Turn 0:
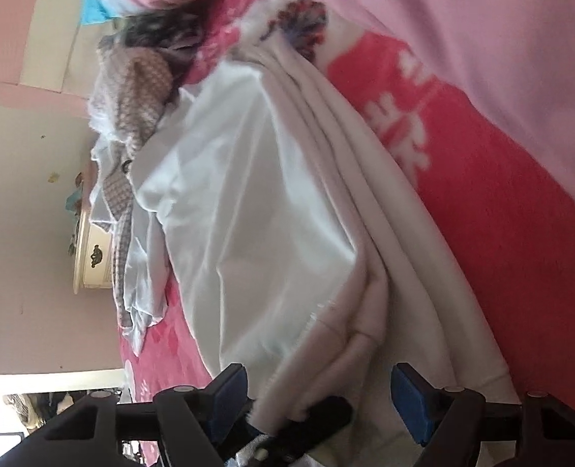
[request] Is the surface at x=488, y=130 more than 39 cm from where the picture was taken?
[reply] no
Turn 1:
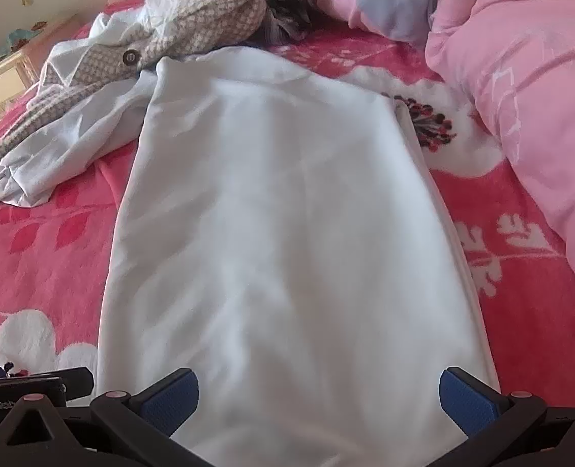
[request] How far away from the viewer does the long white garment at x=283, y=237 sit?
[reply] From where the picture was taken, the long white garment at x=283, y=237 is about 27.7 cm away.
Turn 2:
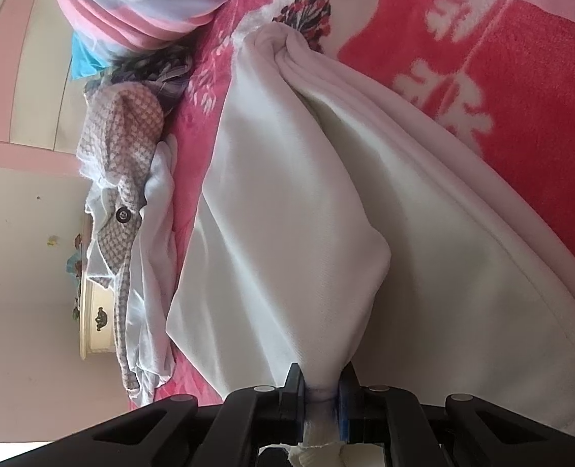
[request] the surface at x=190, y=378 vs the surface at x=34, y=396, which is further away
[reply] Of the surface at x=190, y=378 and the surface at x=34, y=396, the camera is farther from the surface at x=34, y=396.
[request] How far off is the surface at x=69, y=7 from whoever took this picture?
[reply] The distance between the camera and the surface at x=69, y=7 comes out to 37.8 cm.
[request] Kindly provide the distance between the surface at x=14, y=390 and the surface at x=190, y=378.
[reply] The segment joining the surface at x=14, y=390 and the surface at x=190, y=378 has a length of 151.7 cm.
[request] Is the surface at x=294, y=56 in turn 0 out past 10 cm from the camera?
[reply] yes
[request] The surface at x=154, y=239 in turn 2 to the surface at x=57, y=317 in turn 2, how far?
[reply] The estimated distance from the surface at x=57, y=317 in turn 2 to the surface at x=154, y=239 in turn 2 is 164.3 cm.
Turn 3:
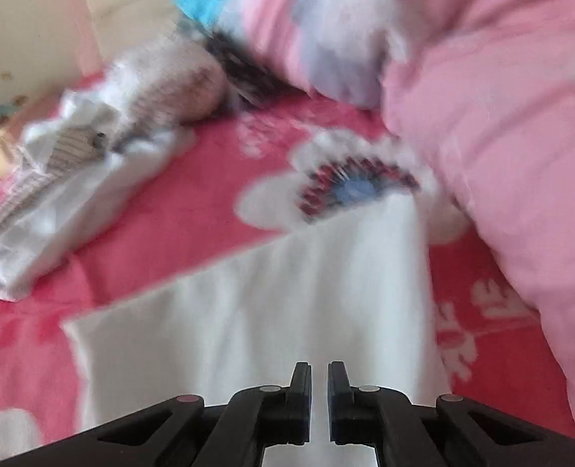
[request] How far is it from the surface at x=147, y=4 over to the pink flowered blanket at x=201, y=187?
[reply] The segment joining the surface at x=147, y=4 and the pink flowered blanket at x=201, y=187 has a length of 101.2 cm.
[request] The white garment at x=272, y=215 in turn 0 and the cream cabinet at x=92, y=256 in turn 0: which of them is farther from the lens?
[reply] Of the two, the white garment at x=272, y=215 in turn 0 and the cream cabinet at x=92, y=256 in turn 0, the farther is the cream cabinet.
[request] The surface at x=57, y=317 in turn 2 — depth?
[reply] The surface at x=57, y=317 in turn 2 sits 169.9 cm from the camera.
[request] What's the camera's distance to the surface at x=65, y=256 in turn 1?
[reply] The distance from the camera to the surface at x=65, y=256 in turn 1 is 34.1 cm.
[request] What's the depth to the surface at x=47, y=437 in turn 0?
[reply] The camera is separated from the surface at x=47, y=437 in turn 0 by 6.1 cm.
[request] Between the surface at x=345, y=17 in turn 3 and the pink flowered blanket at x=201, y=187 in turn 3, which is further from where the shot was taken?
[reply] Comparing the surface at x=345, y=17 in turn 3 and the pink flowered blanket at x=201, y=187 in turn 3, the more distant object is the pink flowered blanket at x=201, y=187 in turn 3.
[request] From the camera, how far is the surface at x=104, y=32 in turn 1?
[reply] Seen from the camera, the surface at x=104, y=32 in turn 1 lies at a depth of 54.8 cm.
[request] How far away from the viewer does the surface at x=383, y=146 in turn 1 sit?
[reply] The surface at x=383, y=146 in turn 1 sits 31.3 cm from the camera.
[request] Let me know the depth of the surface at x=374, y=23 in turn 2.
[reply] The camera sees the surface at x=374, y=23 in turn 2 at a depth of 20.5 cm.
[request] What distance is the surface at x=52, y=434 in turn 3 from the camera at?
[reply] Measured from the camera, the surface at x=52, y=434 in turn 3 is 24.5 cm away.
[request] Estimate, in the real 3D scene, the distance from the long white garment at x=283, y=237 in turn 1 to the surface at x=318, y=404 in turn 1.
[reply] A straight line from the long white garment at x=283, y=237 in turn 1 to the surface at x=318, y=404 in turn 1 would be 12.4 cm long.
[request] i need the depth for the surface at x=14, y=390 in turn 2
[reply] The surface at x=14, y=390 in turn 2 has a depth from the camera of 130.7 cm.
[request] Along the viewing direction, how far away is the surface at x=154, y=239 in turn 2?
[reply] The surface at x=154, y=239 in turn 2 has a depth from the camera of 48.7 cm.
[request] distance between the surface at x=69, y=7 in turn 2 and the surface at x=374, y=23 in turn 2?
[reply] The vector from the surface at x=69, y=7 in turn 2 to the surface at x=374, y=23 in turn 2 has a length of 42.0 cm.
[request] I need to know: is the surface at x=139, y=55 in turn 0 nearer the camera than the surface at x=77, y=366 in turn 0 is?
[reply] yes
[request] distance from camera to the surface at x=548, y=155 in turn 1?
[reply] Seen from the camera, the surface at x=548, y=155 in turn 1 lies at a depth of 20.4 cm.
